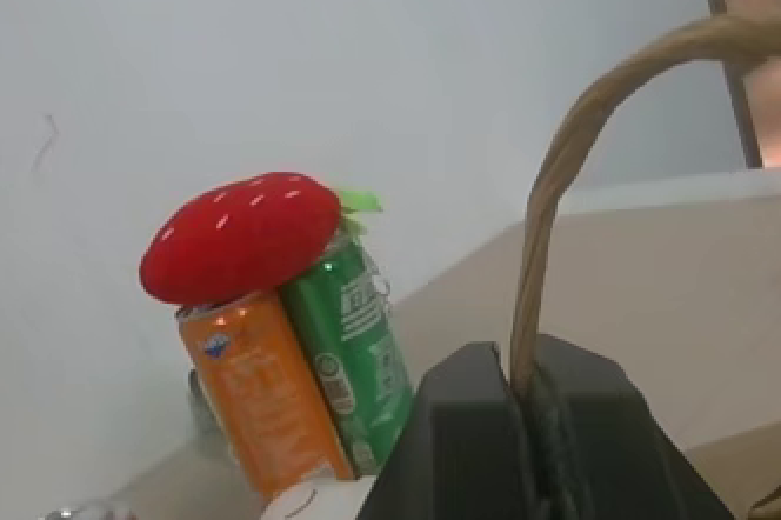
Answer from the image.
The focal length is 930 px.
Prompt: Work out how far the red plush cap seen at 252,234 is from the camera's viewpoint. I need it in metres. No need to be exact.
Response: 0.49 metres or so.

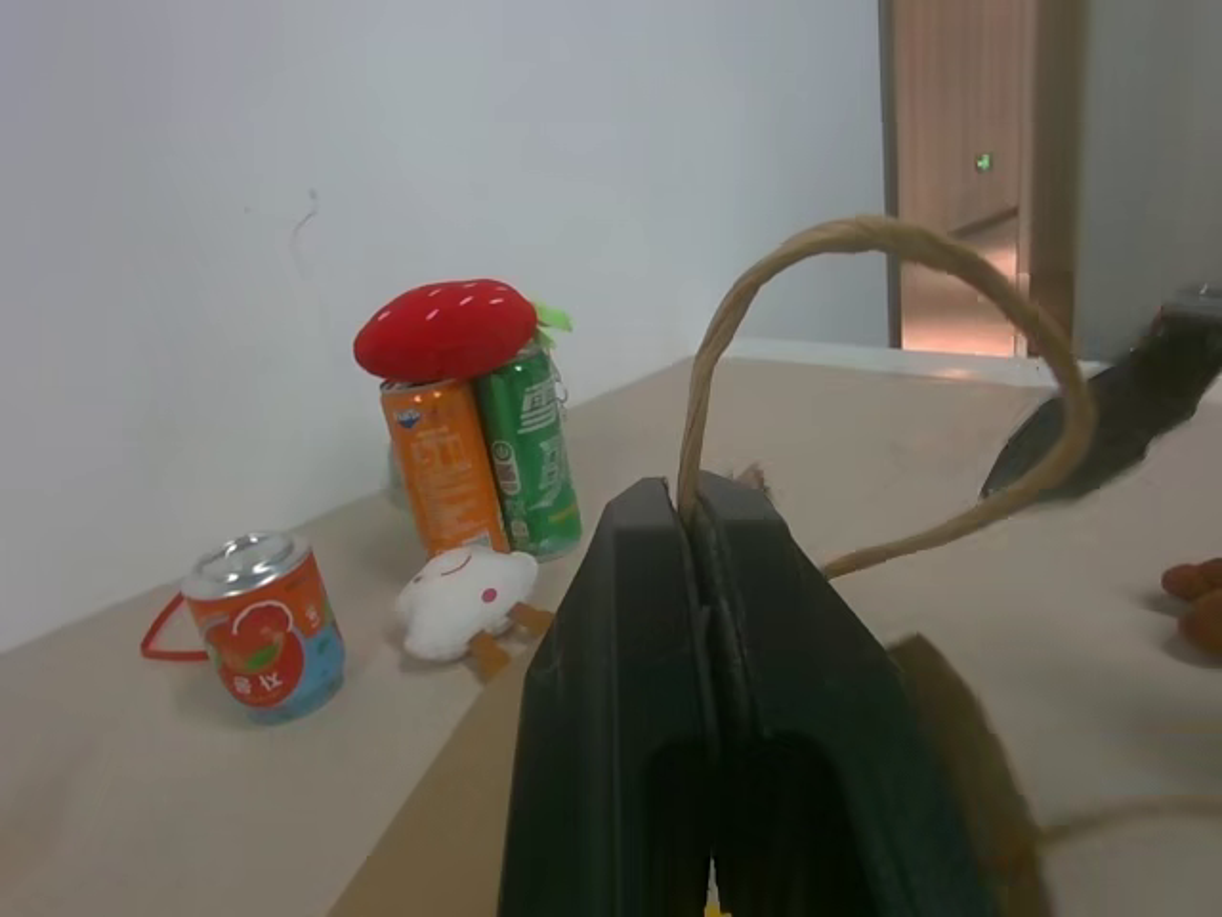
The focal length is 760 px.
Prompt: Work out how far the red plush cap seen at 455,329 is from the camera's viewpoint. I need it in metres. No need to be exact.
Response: 0.46 metres or so.

